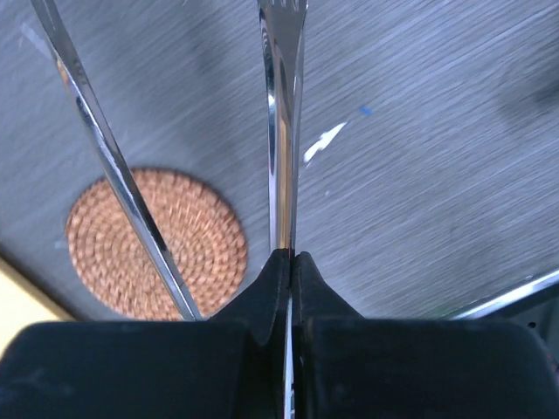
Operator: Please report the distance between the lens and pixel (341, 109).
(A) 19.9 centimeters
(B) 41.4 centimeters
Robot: (A) 19.9 centimeters
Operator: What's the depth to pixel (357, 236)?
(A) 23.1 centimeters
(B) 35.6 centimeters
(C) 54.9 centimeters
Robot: (A) 23.1 centimeters
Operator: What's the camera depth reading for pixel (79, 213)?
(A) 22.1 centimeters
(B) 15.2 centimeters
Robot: (A) 22.1 centimeters
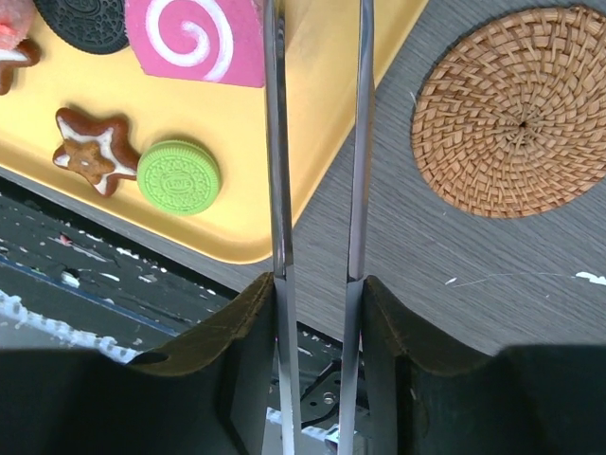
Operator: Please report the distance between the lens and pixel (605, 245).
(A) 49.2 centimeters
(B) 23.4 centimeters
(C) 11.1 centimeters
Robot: (B) 23.4 centimeters
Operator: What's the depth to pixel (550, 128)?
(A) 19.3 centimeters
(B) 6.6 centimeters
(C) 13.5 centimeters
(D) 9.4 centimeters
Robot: (A) 19.3 centimeters
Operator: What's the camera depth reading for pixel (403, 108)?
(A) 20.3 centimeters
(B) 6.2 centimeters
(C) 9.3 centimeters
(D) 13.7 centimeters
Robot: (A) 20.3 centimeters
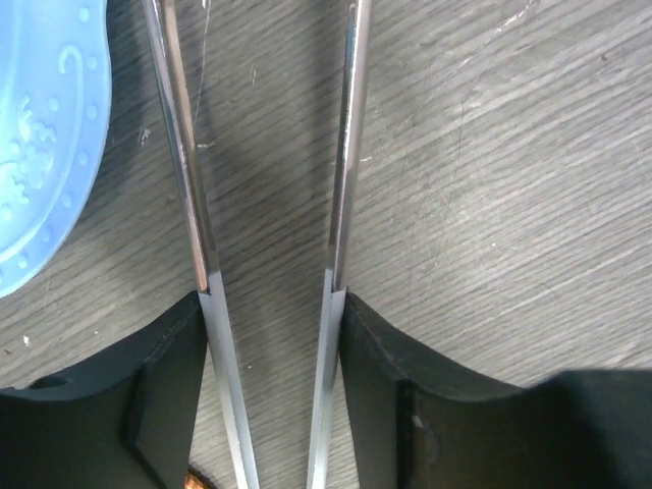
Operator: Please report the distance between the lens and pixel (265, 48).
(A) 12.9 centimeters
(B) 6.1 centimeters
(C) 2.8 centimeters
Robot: (A) 12.9 centimeters
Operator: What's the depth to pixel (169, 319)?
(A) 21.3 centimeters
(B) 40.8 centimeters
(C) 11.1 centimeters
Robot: (C) 11.1 centimeters
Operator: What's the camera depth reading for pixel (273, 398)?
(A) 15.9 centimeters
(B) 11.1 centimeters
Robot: (A) 15.9 centimeters
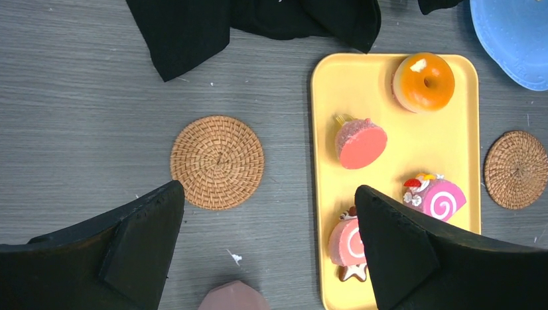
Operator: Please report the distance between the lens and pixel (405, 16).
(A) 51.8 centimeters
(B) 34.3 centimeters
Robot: (B) 34.3 centimeters
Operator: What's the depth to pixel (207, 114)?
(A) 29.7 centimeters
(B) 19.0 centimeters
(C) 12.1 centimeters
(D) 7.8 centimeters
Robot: (A) 29.7 centimeters
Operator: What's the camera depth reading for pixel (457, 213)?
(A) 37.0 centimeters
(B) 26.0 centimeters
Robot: (A) 37.0 centimeters
